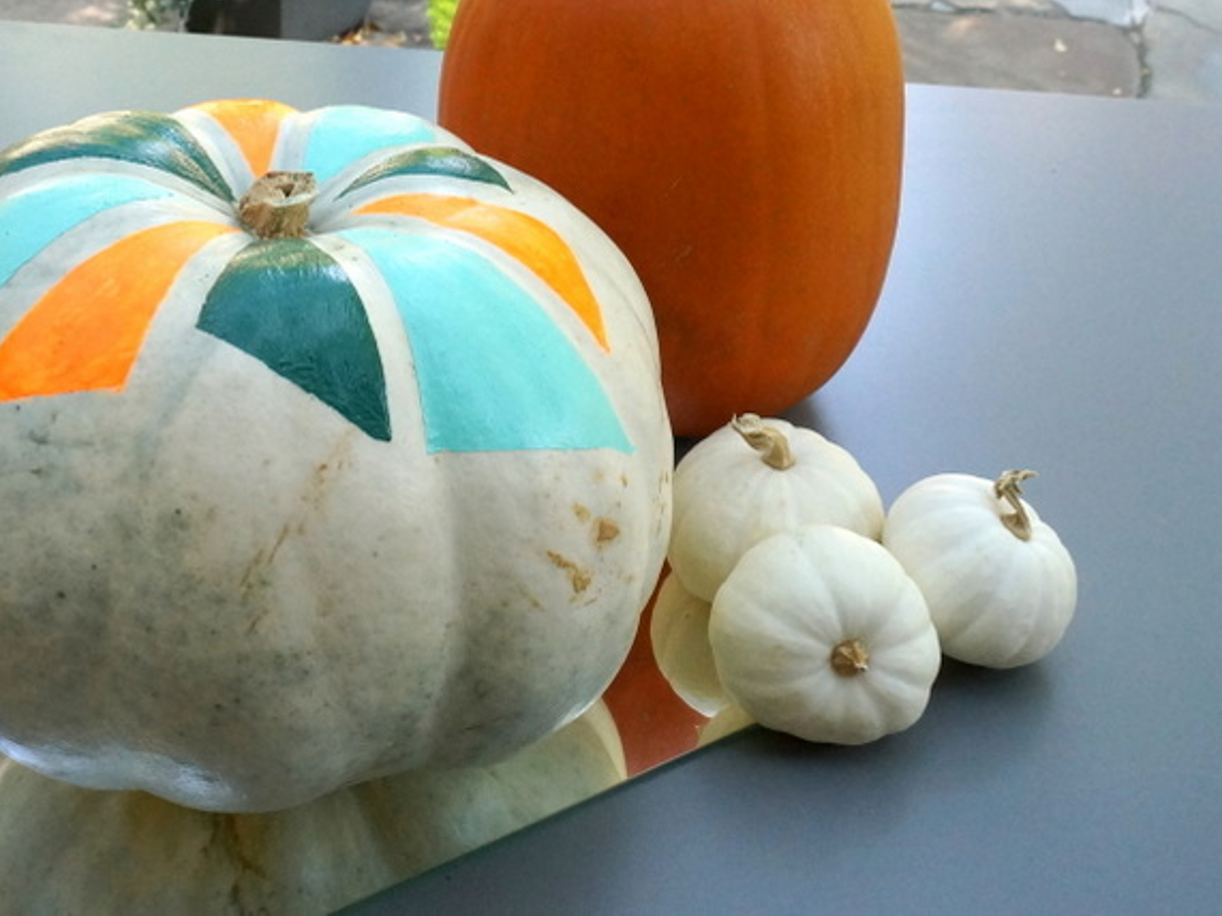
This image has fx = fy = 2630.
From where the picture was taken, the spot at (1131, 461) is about 1156 mm away.
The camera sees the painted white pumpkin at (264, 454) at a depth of 857 mm.
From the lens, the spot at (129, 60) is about 1490 mm away.
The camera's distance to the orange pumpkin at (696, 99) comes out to 1092 mm.
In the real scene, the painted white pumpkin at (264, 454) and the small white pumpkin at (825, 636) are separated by 227 mm, point to point.
